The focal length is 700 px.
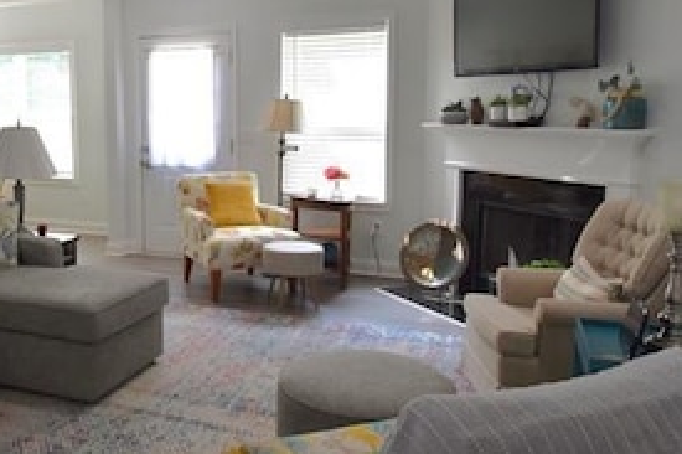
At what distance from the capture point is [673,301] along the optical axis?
2750 mm

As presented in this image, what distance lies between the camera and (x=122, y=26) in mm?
5949

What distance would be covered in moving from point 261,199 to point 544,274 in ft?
9.63

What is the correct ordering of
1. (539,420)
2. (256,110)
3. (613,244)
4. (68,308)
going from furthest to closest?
1. (256,110)
2. (613,244)
3. (68,308)
4. (539,420)

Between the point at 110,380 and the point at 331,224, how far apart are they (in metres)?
2.93

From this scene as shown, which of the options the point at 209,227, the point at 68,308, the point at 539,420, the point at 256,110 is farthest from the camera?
the point at 256,110

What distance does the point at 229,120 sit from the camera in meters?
5.98

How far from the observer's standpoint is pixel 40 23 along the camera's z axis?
6757mm

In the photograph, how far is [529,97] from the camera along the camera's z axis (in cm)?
469

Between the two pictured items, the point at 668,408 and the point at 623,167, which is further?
the point at 623,167

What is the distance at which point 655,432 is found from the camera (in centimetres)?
124

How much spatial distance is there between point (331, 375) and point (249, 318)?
2.12 m

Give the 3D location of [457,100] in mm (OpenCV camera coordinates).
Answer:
(785, -917, 5304)

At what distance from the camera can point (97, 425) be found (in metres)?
2.95

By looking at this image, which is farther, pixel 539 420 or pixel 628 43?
pixel 628 43

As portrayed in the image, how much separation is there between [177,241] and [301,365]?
3895 mm

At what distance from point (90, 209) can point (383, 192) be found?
3.27m

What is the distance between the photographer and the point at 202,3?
5.84 meters

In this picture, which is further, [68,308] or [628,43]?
[628,43]

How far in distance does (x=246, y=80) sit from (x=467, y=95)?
181 cm

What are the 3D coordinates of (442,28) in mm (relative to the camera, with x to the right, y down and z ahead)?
(706, -1479, 5426)

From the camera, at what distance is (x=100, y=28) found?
6645mm

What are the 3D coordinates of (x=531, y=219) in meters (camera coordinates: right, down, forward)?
(1.17, -0.06, 4.93)
